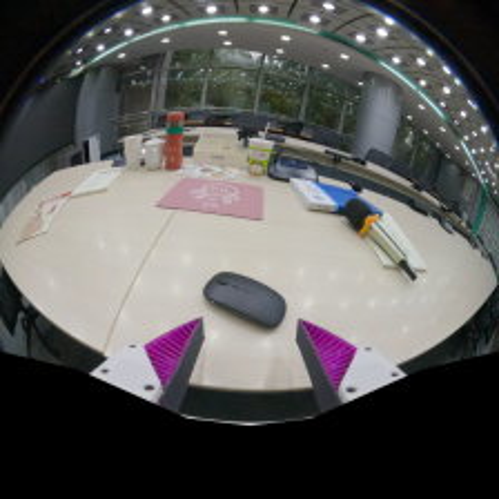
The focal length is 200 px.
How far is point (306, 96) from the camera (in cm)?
386.0
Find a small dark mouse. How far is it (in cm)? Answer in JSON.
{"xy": [237, 292], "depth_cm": 23.6}
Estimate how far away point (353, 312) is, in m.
0.261
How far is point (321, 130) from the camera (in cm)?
286.0
